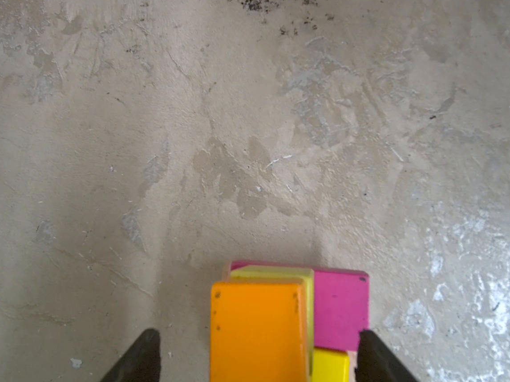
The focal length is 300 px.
[request] If the camera had to dodge the magenta wooden brick at pixel (341, 308), which way should it dodge, left or right?
[reply] left
[request] Setting something down next to the orange rectangular wooden brick at pixel (258, 364) but not between the magenta wooden brick at pixel (341, 308) and the orange rectangular wooden brick at pixel (258, 364), which side of the orange rectangular wooden brick at pixel (258, 364) should it go, right or left?
[reply] left
